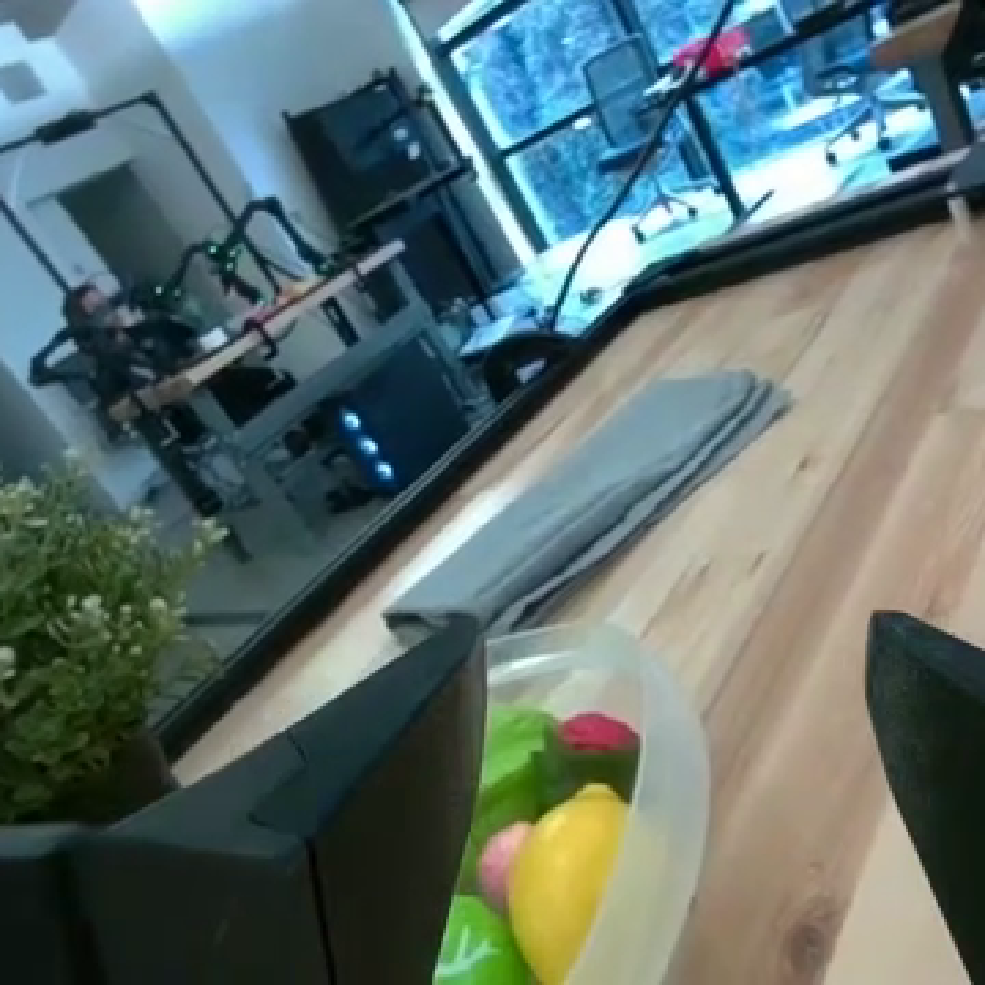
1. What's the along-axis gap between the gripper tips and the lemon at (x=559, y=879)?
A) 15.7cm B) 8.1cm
B
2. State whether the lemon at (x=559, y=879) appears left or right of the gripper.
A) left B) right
A
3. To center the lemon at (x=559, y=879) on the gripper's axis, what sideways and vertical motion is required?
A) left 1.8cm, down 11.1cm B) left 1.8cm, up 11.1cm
A
